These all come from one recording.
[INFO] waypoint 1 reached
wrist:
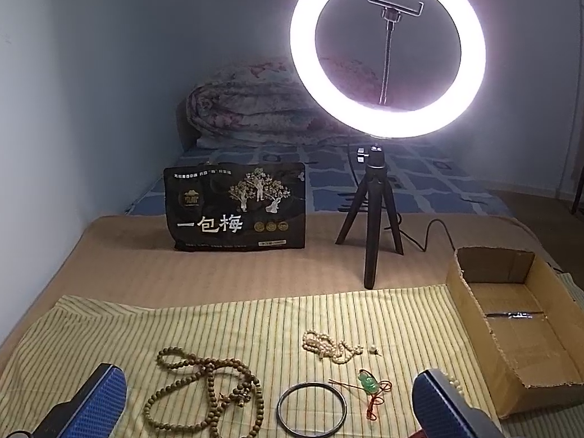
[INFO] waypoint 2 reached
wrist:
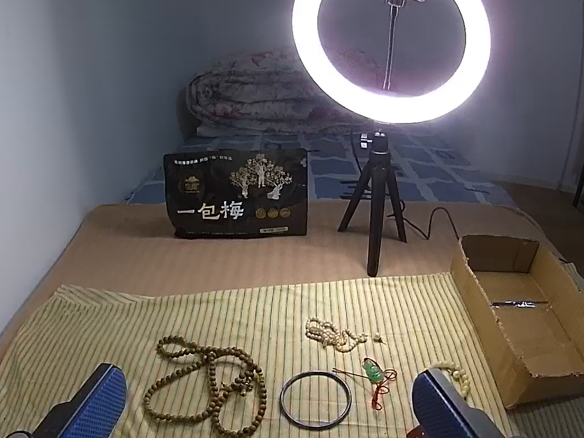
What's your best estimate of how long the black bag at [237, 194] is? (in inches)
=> Roughly 9.2 inches.
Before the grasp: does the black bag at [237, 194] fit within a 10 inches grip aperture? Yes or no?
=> Yes.
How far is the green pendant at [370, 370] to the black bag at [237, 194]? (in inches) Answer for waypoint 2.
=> Roughly 13.7 inches.
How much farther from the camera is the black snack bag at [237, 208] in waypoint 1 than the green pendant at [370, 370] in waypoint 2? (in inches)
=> 8.4 inches.
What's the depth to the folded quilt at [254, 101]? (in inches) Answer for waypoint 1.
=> Roughly 44.0 inches.
